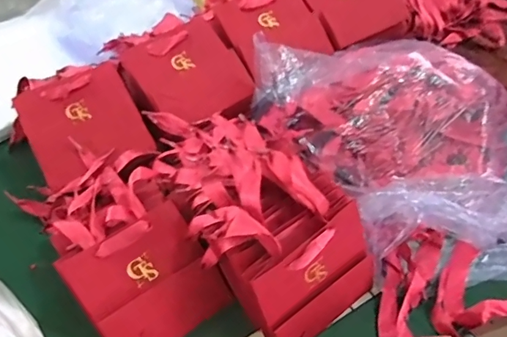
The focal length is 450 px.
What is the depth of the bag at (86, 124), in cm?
58.9
